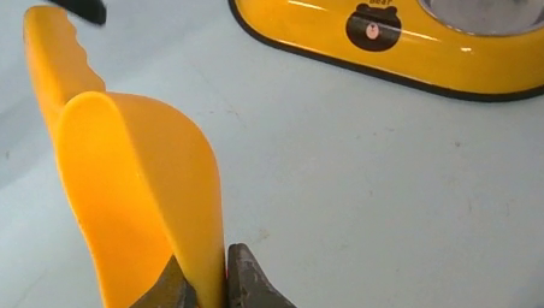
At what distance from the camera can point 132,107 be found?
0.155 metres

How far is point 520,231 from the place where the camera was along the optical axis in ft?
1.408

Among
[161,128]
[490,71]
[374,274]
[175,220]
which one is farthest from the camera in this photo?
[490,71]

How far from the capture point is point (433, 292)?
0.415m

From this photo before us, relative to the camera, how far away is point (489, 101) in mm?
486

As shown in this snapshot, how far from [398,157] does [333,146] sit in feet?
0.191

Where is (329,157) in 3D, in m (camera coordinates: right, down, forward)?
(0.051, 0.004, 0.487)

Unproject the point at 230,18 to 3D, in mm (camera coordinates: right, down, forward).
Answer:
(-48, -150, 590)

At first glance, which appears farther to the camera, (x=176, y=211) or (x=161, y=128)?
(x=161, y=128)

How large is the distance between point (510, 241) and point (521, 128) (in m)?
0.105

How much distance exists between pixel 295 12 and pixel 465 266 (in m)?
0.286

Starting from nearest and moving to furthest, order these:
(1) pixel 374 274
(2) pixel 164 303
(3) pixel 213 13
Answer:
1. (2) pixel 164 303
2. (1) pixel 374 274
3. (3) pixel 213 13

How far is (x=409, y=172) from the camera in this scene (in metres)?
0.467

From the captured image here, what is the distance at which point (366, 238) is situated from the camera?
44.5cm

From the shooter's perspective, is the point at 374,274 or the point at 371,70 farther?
the point at 371,70

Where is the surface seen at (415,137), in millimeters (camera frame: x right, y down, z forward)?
(127, -14, 483)

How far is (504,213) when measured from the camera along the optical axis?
0.438m

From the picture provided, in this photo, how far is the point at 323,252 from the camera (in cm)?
44.5

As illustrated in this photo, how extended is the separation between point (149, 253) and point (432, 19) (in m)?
0.402

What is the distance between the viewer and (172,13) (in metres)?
0.608

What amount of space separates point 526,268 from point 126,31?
475 mm

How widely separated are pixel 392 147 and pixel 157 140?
1.193 ft
